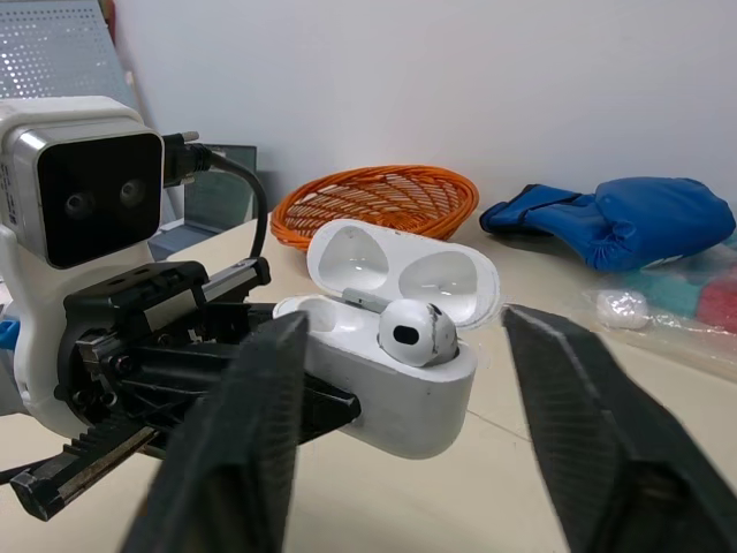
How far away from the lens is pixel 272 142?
3.190 ft

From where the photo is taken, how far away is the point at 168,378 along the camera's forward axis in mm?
133

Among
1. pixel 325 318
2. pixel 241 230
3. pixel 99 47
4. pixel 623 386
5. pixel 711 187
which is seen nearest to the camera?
pixel 623 386

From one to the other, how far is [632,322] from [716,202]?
0.549 ft

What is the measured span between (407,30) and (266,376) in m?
0.721

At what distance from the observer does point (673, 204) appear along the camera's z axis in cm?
46.3

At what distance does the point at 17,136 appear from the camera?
12.7 cm

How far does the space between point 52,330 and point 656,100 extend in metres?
0.610

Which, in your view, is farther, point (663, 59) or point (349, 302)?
point (663, 59)

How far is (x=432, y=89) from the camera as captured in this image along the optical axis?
0.687m

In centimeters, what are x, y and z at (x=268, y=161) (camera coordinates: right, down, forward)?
(-23.2, -25.6, 100.6)

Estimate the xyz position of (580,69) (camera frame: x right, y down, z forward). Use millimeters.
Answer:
(259, -256, 552)

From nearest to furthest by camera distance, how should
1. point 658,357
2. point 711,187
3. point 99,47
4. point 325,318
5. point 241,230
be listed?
1. point 325,318
2. point 658,357
3. point 711,187
4. point 241,230
5. point 99,47

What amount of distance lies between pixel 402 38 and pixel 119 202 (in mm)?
650

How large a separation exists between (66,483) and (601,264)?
0.486 m

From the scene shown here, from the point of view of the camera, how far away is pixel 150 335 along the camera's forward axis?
0.497ft

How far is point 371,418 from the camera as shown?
0.417 ft

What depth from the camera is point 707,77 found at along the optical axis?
0.477 meters

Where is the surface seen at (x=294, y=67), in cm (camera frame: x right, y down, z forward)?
(-14.8, -39.4, 84.5)

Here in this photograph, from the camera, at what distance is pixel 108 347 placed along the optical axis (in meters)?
0.141

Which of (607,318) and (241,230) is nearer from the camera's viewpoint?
(607,318)

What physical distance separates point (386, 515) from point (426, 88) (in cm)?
60.3

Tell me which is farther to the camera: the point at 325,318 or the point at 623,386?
the point at 325,318
